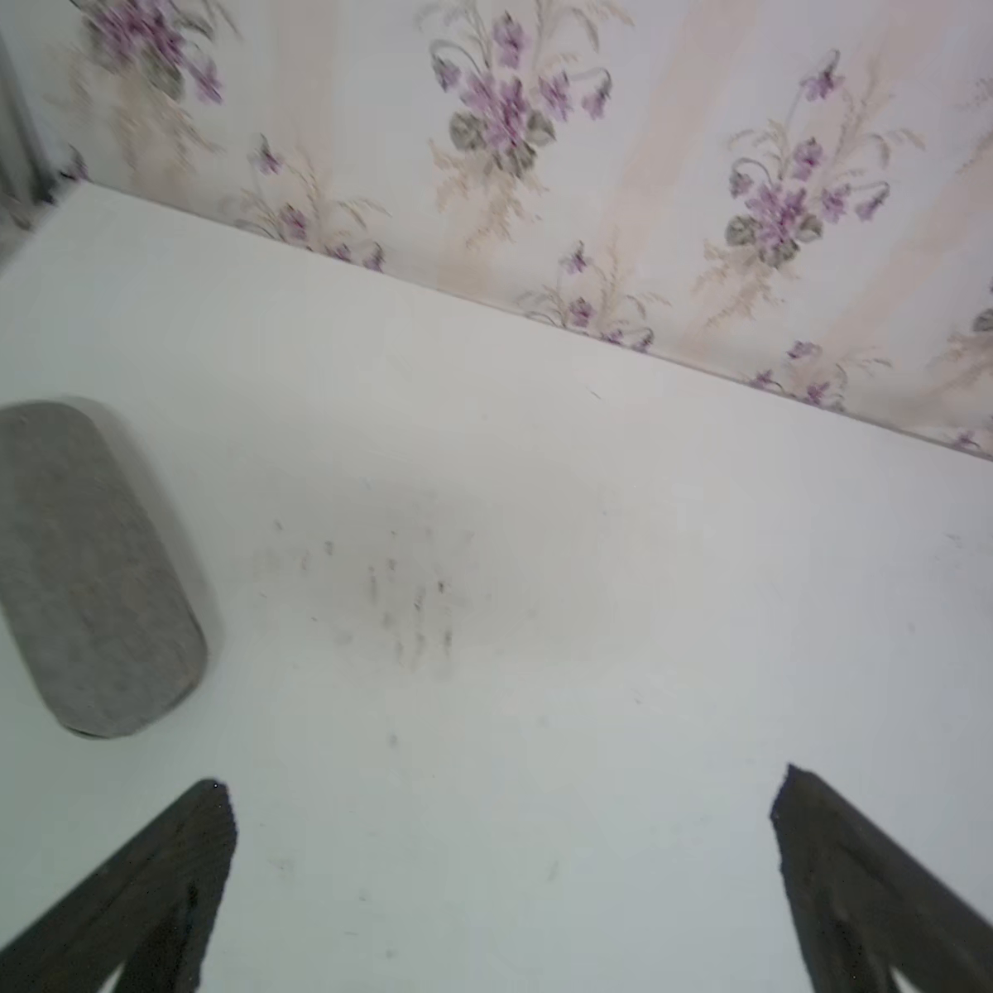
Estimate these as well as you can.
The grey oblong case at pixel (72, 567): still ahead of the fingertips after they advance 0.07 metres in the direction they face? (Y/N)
Y
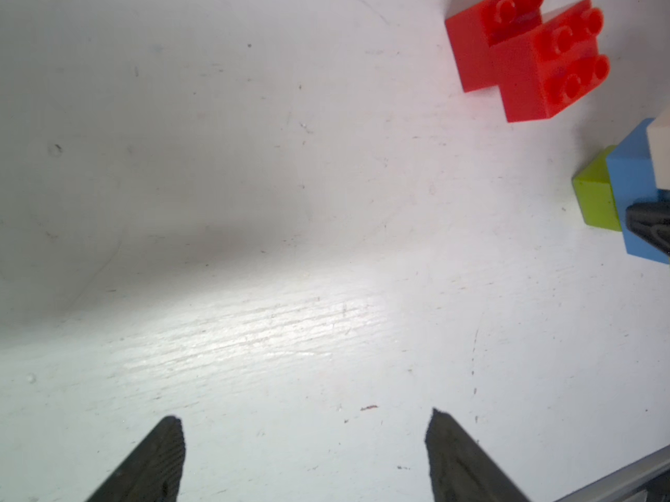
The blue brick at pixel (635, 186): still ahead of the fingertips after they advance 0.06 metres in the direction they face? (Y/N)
Y
